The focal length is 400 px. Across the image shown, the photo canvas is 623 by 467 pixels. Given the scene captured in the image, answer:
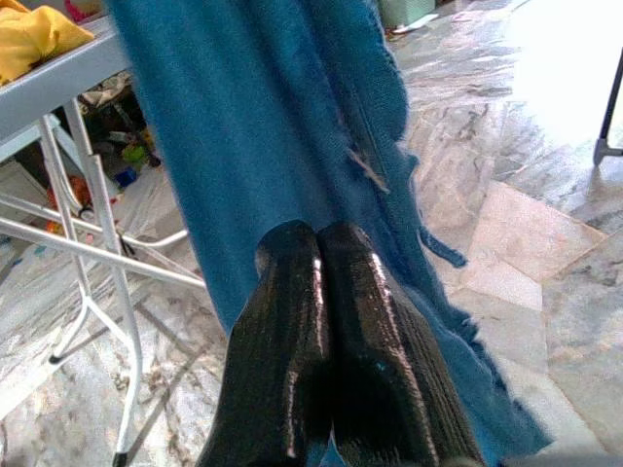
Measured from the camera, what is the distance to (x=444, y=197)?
114.6 centimetres

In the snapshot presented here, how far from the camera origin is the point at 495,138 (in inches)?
49.74

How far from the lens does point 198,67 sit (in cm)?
10.7

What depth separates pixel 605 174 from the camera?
1009mm

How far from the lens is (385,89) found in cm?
10.4

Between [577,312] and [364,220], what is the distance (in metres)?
0.874

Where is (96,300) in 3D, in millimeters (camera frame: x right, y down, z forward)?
(-755, 247, 1375)

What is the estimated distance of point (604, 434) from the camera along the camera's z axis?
2.099 ft

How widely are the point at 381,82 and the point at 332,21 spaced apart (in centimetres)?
2.0

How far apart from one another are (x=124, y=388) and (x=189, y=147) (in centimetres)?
114.3

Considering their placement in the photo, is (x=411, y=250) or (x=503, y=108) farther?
(x=503, y=108)

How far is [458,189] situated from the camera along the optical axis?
1152 millimetres

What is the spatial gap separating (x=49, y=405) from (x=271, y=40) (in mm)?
1361

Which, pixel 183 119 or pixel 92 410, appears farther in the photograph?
pixel 92 410

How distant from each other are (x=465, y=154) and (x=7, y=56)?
116.9 cm

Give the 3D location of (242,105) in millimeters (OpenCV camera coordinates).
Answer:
(-19, -34, 108)

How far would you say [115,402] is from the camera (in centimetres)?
102.7

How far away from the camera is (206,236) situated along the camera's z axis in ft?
0.379

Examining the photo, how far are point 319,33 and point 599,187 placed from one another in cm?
114.5

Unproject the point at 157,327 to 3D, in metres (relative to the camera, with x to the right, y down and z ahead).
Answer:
(-0.463, 0.292, 1.174)

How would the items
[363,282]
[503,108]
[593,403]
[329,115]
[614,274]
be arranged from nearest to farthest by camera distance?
[363,282] → [329,115] → [593,403] → [614,274] → [503,108]

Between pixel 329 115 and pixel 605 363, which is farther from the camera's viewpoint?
pixel 605 363

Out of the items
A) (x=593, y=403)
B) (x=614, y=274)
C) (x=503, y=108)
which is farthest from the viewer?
(x=503, y=108)
